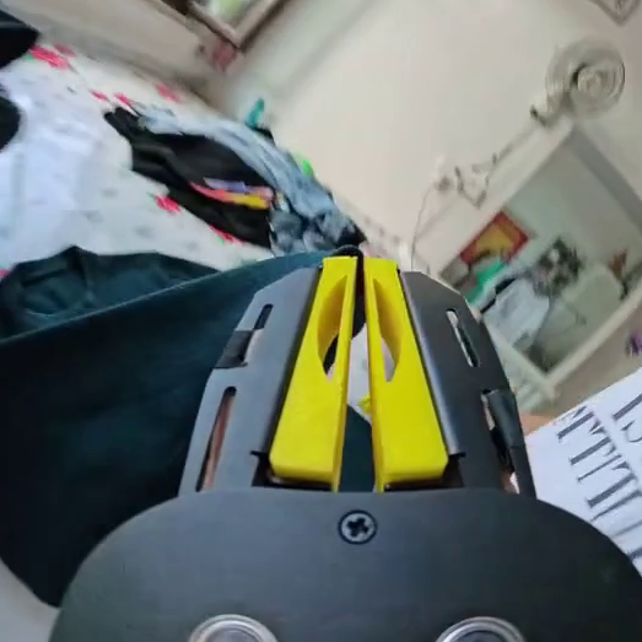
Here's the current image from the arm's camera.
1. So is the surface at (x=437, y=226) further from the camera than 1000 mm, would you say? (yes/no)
yes
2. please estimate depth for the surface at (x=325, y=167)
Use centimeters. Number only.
213.3
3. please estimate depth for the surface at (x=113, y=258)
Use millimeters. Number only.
558
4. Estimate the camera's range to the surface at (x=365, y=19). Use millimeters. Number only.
1630
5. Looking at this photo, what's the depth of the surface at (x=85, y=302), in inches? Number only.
18.2
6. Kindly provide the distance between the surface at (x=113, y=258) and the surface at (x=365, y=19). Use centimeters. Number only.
217.6
